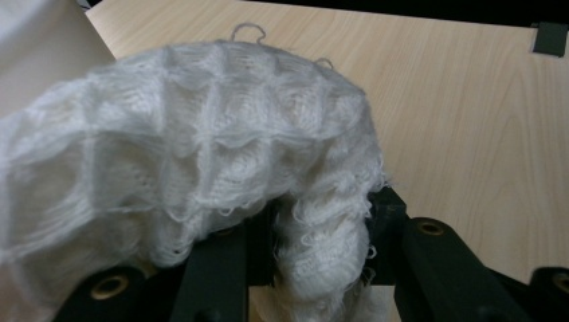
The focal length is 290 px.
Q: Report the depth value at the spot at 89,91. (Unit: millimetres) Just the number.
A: 62
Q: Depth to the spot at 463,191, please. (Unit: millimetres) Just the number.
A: 179
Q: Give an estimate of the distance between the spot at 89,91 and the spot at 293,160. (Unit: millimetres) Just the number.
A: 47
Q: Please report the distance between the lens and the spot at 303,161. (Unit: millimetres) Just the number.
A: 68
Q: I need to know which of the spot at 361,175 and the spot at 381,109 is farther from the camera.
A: spot at 381,109
